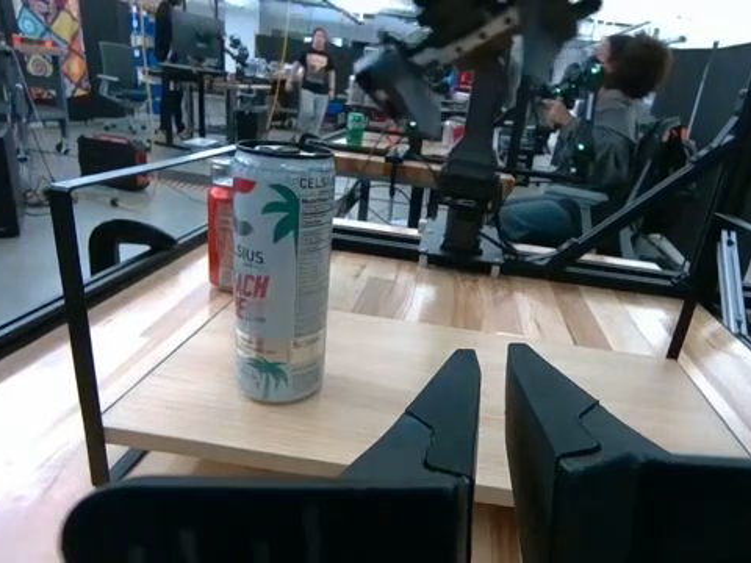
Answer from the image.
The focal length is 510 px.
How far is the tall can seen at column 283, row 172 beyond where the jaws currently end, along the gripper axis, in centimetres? 18.6 cm.
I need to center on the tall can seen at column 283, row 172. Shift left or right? Left.
